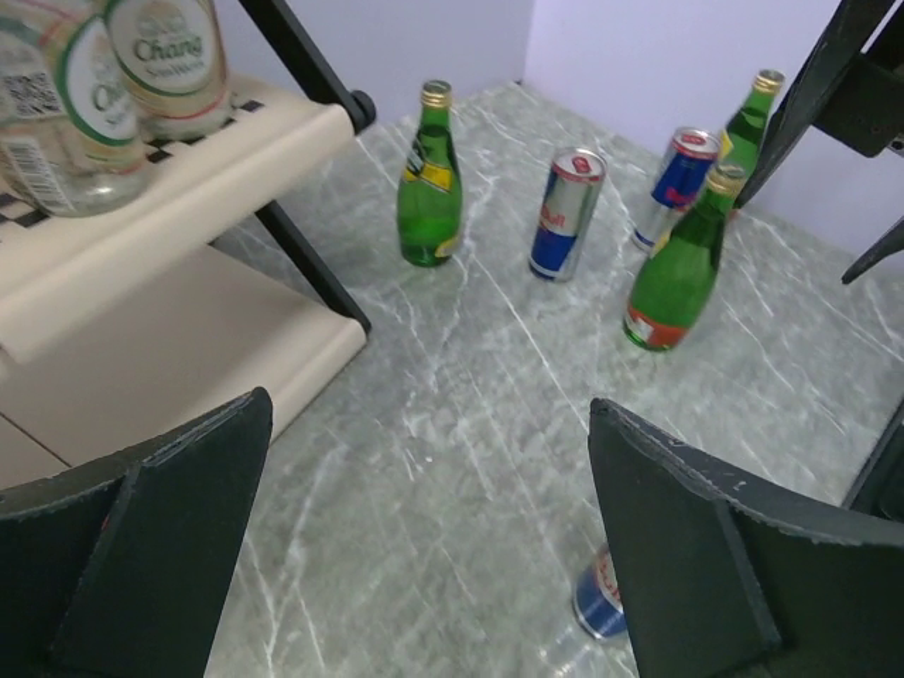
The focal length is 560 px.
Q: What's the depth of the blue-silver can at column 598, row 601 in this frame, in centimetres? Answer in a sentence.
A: Seen from the camera, the blue-silver can at column 598, row 601 lies at a depth of 35.6 centimetres.
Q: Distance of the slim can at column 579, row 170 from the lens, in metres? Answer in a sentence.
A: The slim can at column 579, row 170 appears at a camera distance of 0.510 metres.
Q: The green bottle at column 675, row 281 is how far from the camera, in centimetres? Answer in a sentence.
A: From where the picture was taken, the green bottle at column 675, row 281 is about 48.3 centimetres away.
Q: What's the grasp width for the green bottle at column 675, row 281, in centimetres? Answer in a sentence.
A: For the green bottle at column 675, row 281, the width is 5.4 centimetres.
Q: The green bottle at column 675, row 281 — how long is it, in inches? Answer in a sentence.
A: A ruler laid along the green bottle at column 675, row 281 would read about 7.3 inches.
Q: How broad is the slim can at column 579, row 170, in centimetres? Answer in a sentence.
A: Side to side, the width of the slim can at column 579, row 170 is about 4.9 centimetres.
